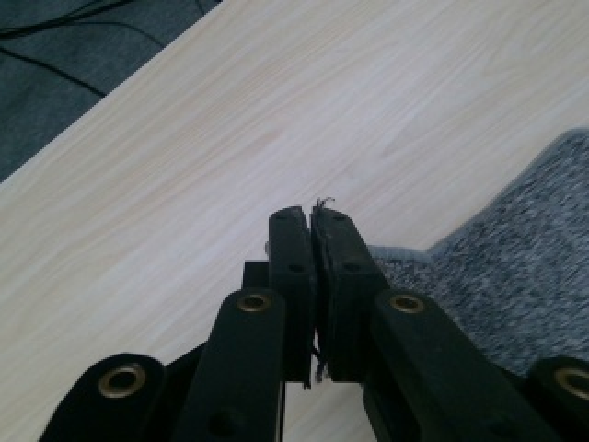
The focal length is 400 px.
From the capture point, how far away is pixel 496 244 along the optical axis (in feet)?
0.68

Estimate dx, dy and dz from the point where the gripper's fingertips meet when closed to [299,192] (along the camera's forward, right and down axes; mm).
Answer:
(125, -1, -25)

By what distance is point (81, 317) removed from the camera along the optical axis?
0.811 feet

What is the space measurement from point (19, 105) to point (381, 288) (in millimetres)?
1474

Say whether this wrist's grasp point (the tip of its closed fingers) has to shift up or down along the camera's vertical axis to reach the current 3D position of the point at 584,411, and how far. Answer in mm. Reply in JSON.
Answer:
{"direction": "down", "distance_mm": 17}

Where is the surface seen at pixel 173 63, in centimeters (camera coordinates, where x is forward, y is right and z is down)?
(28.6, -8.8, -11.5)

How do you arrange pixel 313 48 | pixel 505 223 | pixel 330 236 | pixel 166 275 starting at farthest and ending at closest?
pixel 313 48 → pixel 166 275 → pixel 505 223 → pixel 330 236

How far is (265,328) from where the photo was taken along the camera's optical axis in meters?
0.07

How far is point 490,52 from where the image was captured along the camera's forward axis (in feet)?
0.78

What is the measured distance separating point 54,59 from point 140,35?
0.31 meters

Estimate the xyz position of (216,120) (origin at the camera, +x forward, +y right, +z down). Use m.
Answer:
(0.265, -0.053, -0.067)

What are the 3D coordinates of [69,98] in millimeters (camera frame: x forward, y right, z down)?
(1164, -682, -370)

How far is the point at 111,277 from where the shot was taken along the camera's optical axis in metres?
0.25

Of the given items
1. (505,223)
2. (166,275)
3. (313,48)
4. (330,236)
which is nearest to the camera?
(330,236)

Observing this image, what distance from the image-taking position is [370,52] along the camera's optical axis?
25.4 cm

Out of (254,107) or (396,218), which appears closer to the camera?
(396,218)

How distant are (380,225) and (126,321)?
0.16 metres

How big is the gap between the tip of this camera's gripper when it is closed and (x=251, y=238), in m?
0.13

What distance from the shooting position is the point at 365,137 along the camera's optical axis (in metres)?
0.24

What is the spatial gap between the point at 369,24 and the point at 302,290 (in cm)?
23.1

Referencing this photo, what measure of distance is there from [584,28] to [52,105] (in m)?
1.32

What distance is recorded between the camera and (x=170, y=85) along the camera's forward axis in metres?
0.28

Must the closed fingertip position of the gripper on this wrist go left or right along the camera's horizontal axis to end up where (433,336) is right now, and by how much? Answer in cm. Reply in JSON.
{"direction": "right", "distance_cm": 1.9}

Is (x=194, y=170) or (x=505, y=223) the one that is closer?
(x=505, y=223)

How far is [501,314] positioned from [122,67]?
4.052ft

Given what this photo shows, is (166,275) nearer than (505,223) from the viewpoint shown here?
No

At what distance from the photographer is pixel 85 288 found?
0.25m
